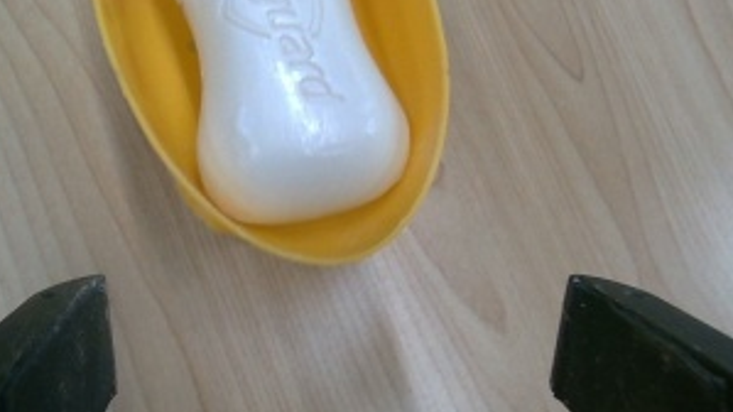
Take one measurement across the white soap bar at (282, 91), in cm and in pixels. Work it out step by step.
Real size ≈ 4.1 cm
Endpoints: (202, 106), (380, 75)
Size in pixels = sqrt((380 - 202)^2 + (106 - 75)^2) = 181 px
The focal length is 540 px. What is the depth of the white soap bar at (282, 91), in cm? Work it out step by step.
Distance = focal length * real size / size in pixels = 540 * 4.1 / 181 = 12.2 cm
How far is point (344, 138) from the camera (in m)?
0.116
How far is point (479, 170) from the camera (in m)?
0.174
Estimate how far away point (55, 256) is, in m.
0.162
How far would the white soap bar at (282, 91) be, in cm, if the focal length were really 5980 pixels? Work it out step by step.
Distance = focal length * real size / size in pixels = 5980 * 4.1 / 181 = 135.5 cm
